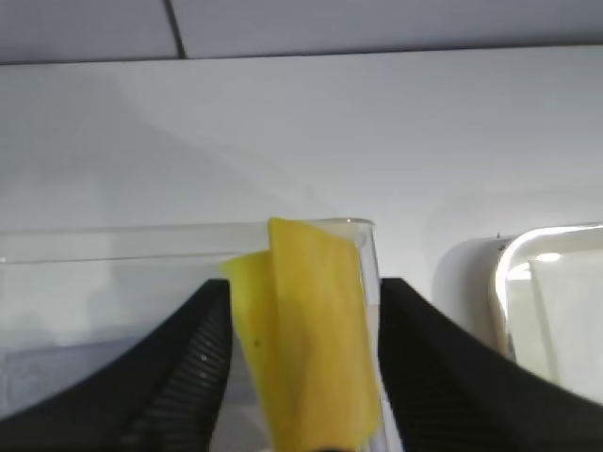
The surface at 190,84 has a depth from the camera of 248 mm.
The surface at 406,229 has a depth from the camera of 239 mm.
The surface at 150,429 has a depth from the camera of 61 mm.
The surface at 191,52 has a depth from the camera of 246 mm.
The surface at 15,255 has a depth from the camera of 219 mm.
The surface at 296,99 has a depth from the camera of 251 mm.
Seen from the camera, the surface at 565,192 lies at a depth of 252 mm.
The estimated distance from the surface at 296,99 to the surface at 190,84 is 57 mm.
